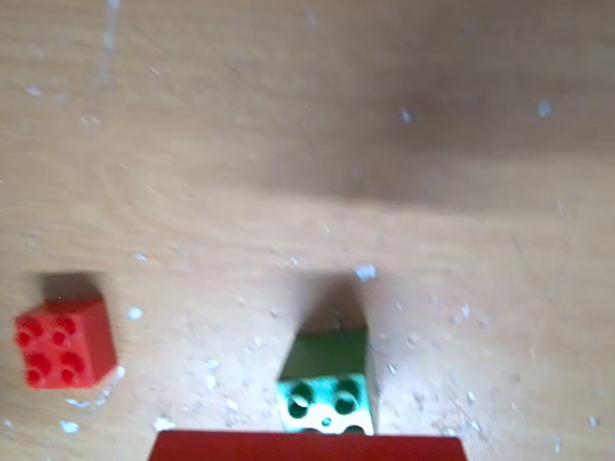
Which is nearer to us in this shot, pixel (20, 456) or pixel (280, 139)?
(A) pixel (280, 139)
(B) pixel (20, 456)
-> (A)
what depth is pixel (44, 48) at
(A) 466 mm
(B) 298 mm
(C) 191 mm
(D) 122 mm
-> (C)
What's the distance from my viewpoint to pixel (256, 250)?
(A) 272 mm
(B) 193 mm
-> (B)
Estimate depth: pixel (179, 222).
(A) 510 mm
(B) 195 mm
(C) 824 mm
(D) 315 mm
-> (B)
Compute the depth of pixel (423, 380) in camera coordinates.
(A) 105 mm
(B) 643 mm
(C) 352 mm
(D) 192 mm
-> (D)
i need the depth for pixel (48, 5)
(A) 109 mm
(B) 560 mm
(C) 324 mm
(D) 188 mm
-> (D)
